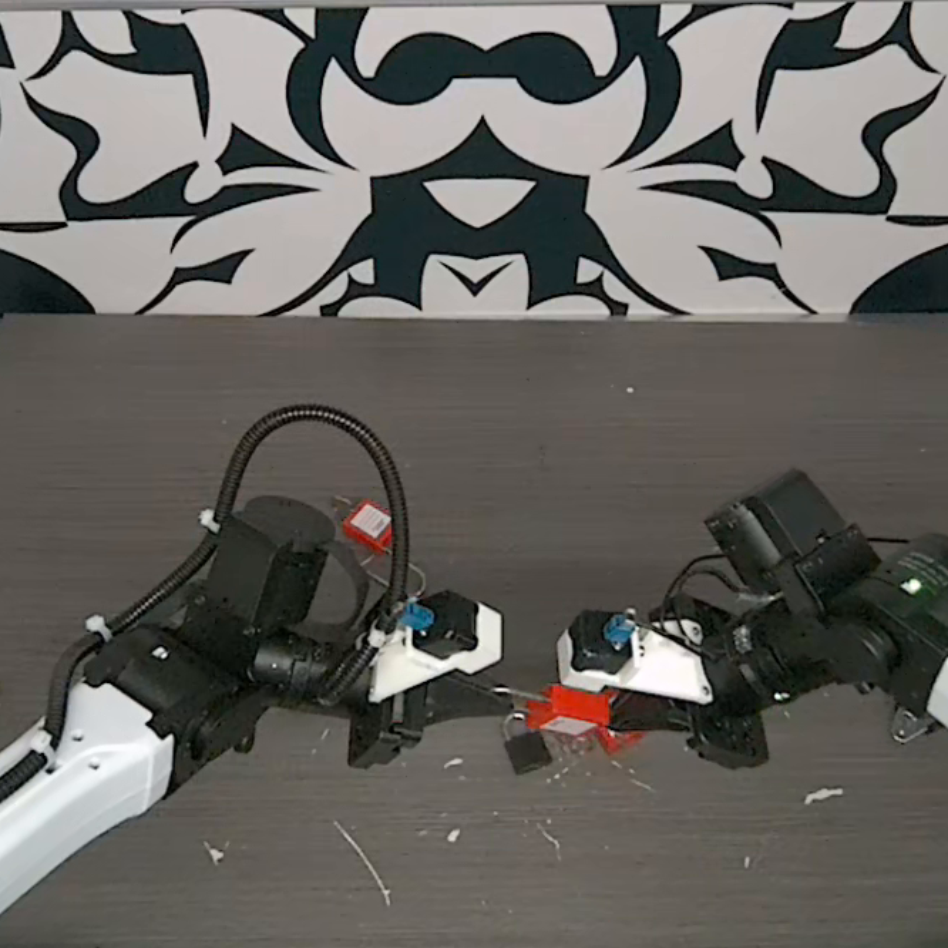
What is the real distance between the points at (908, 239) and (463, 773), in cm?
77.1
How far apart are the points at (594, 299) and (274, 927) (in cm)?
76.8
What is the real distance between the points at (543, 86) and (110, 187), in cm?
46.6
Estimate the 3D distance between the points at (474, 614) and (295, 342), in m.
0.695
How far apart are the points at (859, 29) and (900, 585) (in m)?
0.679
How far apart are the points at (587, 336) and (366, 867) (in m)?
0.654
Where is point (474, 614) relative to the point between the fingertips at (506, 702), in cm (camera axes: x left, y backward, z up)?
2.5, 9.6, 7.5
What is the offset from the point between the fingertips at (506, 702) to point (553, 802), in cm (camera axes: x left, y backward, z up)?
-5.0, -16.3, -12.3
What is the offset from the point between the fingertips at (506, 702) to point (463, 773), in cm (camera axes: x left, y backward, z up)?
2.3, -18.2, -10.5
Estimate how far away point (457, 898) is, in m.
0.846
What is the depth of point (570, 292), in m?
1.255
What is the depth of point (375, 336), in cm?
126.8
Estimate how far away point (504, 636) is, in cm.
63.8
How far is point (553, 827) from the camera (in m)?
0.879
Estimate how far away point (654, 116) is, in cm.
109.4
